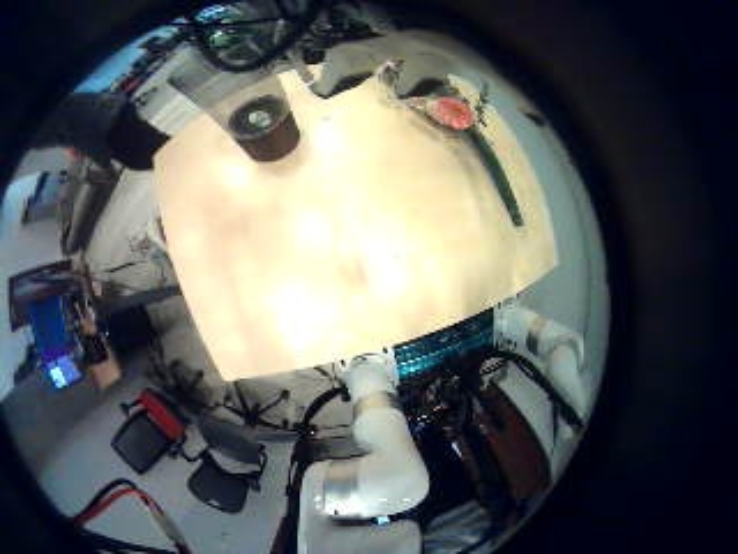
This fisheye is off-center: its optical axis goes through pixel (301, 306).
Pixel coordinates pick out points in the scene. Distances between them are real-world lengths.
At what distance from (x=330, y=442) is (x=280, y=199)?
1.932m

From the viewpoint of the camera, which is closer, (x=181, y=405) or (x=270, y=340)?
(x=270, y=340)

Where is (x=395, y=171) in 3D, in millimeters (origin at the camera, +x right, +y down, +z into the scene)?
(181, -260, 249)

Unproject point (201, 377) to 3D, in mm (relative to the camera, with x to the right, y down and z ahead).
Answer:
(-920, 656, 1400)

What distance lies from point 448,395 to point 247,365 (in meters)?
0.662

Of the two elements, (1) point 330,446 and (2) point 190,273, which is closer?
(2) point 190,273

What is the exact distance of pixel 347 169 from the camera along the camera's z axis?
0.266 metres

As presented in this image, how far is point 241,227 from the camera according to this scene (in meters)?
0.331

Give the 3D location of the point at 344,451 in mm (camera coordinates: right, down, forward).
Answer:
(409, 1346, 1279)

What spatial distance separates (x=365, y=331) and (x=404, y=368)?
0.641ft

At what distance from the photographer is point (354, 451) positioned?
125.6cm

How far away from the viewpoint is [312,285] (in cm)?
33.6

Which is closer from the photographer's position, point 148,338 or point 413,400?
point 413,400

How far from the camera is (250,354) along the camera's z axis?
0.406 metres

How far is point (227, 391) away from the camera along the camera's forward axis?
1.425 metres

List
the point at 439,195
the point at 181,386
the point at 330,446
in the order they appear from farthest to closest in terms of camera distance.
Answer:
the point at 181,386 > the point at 330,446 > the point at 439,195

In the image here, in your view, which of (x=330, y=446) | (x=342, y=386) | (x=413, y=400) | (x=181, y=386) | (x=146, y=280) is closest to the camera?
(x=413, y=400)

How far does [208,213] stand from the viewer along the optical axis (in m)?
0.334

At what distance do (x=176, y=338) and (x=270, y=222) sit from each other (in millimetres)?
1613

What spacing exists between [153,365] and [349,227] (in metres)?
2.322

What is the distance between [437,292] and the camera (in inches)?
11.49

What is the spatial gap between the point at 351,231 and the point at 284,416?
1.643m

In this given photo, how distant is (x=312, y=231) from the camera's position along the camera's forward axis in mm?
310
